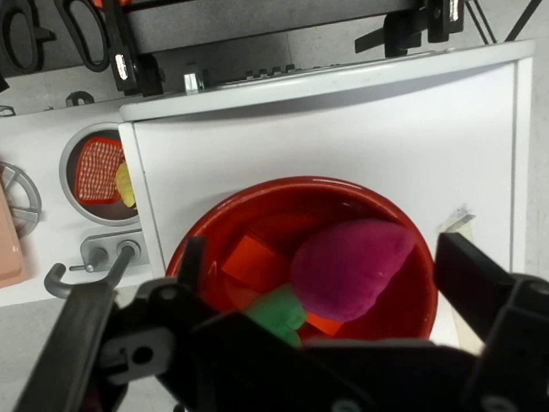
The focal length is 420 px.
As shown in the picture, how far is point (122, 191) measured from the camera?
2.130ft

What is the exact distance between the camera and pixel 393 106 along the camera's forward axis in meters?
0.270

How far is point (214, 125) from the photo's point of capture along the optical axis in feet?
0.864

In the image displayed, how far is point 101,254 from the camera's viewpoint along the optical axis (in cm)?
66.3

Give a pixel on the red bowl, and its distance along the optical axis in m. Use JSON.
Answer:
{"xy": [294, 183], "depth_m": 0.222}

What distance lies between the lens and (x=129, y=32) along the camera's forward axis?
0.347 m

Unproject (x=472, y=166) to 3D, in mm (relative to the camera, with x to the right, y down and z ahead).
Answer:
(129, -26, 285)

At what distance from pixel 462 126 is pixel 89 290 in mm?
250

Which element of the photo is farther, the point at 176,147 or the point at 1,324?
the point at 1,324

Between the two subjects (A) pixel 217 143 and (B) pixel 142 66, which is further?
(B) pixel 142 66

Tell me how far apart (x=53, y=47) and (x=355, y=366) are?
38.0 centimetres

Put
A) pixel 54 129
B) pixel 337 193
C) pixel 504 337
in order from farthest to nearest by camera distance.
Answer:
pixel 54 129, pixel 337 193, pixel 504 337

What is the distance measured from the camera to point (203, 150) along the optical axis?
26.6cm

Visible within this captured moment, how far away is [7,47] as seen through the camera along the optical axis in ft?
1.138

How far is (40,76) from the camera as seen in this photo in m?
0.993

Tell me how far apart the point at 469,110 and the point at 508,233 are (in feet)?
0.297

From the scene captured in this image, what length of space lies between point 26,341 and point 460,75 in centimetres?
136.9

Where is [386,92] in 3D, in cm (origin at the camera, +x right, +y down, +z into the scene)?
(6.9, -7.1, 26.8)
